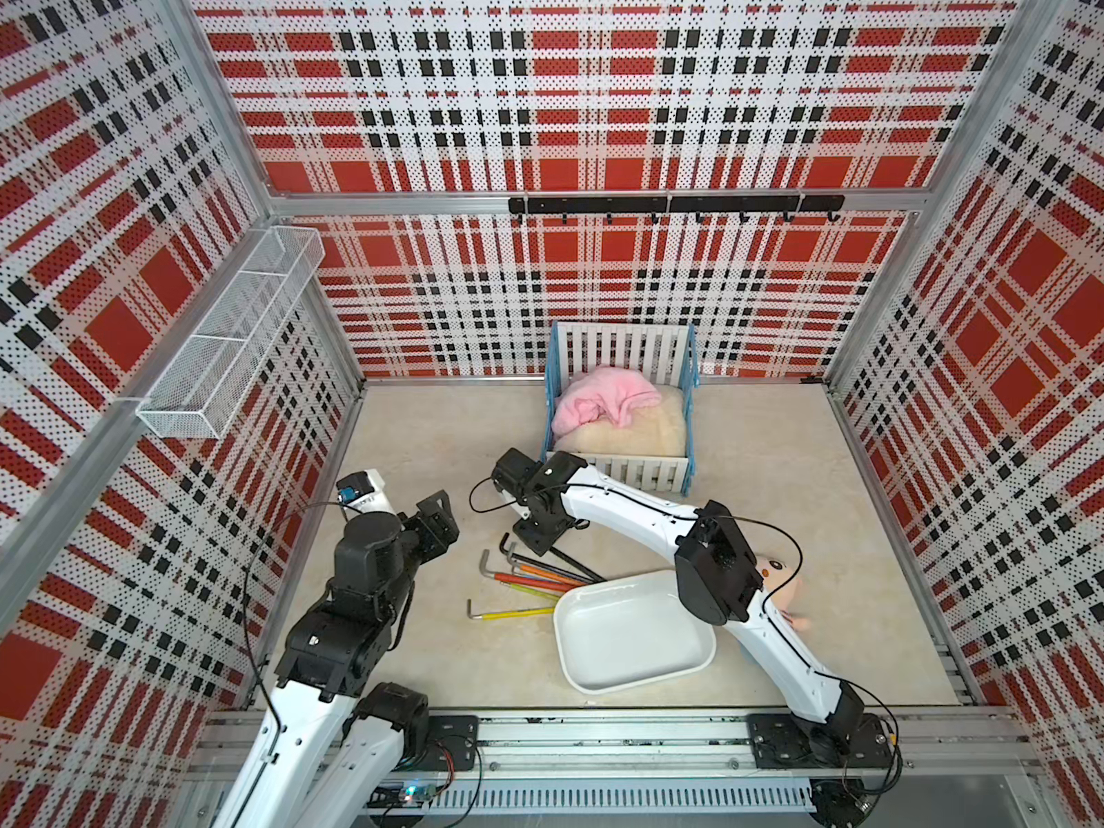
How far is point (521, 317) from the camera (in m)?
1.157
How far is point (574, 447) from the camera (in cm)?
96.9
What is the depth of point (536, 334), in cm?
120.9
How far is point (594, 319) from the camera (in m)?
1.174
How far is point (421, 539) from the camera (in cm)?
63.5
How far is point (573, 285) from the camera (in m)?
1.093
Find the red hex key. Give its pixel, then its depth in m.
(485, 555), 0.942 m
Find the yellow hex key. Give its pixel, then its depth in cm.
(530, 611), 87.4 cm
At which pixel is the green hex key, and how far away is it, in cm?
(515, 587), 90.9 cm
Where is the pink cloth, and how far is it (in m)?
(610, 395), 0.983 m
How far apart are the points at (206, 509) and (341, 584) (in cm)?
42.4
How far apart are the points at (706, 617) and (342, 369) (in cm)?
99.0
